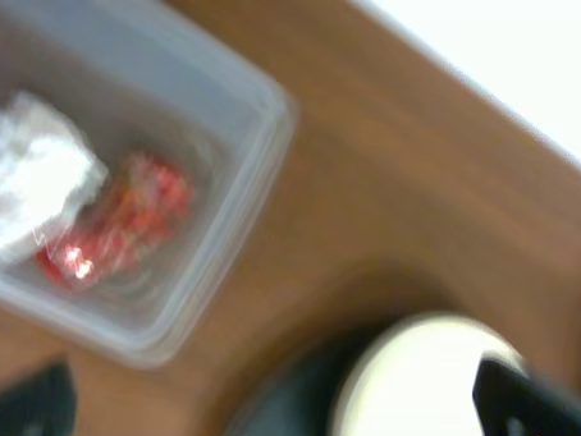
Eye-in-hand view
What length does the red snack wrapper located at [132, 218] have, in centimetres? ~12.2 centimetres
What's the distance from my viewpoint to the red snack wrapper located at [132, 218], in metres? ~0.294 metres
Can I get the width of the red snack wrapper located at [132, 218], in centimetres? ~5.2 centimetres
